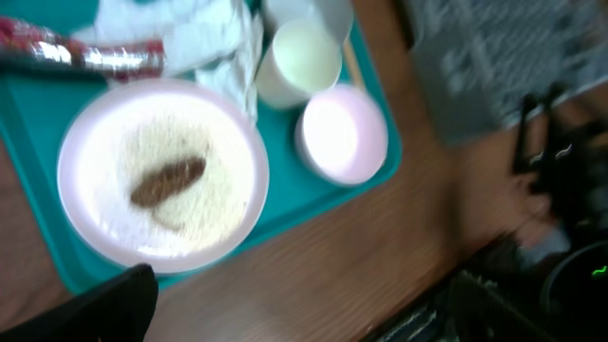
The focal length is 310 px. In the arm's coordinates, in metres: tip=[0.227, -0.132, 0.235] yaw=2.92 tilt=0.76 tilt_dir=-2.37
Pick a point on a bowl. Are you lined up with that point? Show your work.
Bowl: pixel (108, 110)
Spot straight below the gripper: (192, 239)
Gap right in the image ≈ -0.082 m
Gap up in the image ≈ 0.117 m
Image right, in the arm's axes = (cos(yaw), sin(yaw)) = (cos(2.92), sin(2.92)) = (-0.976, 0.220)
Image up, in the arm's axes = (-sin(yaw), cos(yaw)) = (-0.220, -0.976)
Move = gap right × image right + gap up × image up = -0.082 × (-0.976, 0.220) + 0.117 × (-0.220, -0.976) = (0.054, -0.132) m
Goal = tip + move = (0.227, -0.132) + (0.054, -0.132) = (0.281, -0.264) m
Distance to move = √(0.054² + (-0.132)²) = 0.143 m
Lined up (within 0.02 m)? 0.143 ≥ 0.02, so no
